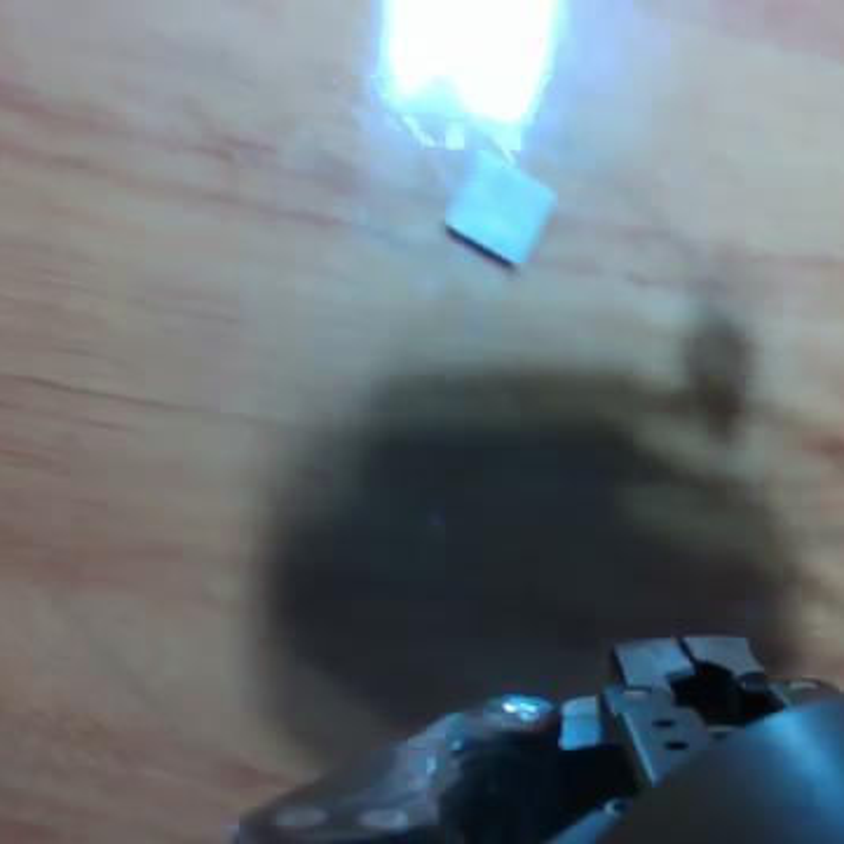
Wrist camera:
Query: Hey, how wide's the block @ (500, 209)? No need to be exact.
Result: 3 centimetres
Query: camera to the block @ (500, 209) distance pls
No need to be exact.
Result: 39 centimetres
